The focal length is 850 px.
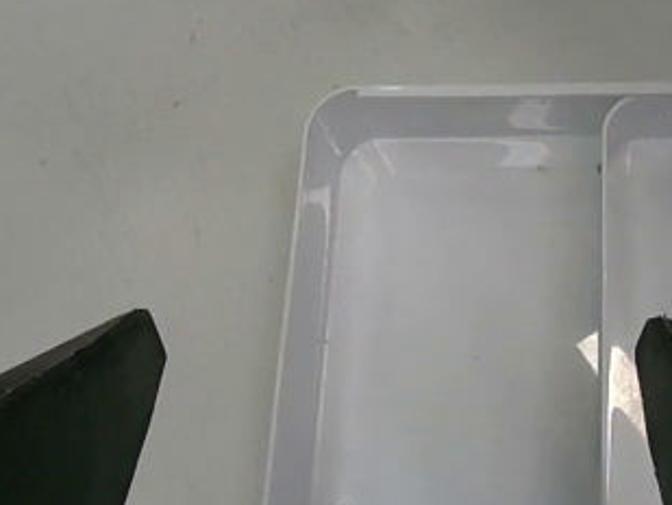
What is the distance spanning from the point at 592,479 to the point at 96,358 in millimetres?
210

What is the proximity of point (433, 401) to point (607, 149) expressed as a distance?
0.365ft

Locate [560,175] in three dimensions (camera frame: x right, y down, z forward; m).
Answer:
(0.086, -0.030, 0.321)

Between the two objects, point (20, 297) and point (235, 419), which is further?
point (20, 297)

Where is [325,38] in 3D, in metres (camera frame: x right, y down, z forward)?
(-0.004, -0.093, 0.372)

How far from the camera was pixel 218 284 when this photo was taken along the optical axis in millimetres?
352

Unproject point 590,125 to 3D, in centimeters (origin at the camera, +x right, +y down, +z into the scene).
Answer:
(9.5, -4.8, 31.0)

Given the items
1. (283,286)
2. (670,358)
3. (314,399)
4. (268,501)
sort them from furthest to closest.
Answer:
(283,286)
(314,399)
(268,501)
(670,358)

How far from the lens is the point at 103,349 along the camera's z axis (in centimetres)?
13.2

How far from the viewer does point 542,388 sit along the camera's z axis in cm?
30.1

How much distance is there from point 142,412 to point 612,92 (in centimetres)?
20.3

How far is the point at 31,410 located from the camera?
0.360ft

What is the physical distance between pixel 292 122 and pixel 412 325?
0.341 ft

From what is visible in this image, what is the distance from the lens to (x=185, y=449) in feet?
1.10

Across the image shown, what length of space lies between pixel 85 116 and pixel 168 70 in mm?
43

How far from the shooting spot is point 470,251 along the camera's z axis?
323mm

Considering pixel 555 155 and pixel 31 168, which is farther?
pixel 31 168

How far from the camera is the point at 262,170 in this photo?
362 millimetres

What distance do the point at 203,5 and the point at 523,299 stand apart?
7.91 inches

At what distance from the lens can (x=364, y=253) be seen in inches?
13.18

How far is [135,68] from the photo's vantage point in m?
0.40

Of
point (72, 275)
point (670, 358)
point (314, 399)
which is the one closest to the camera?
point (670, 358)

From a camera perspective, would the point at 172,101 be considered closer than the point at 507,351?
No
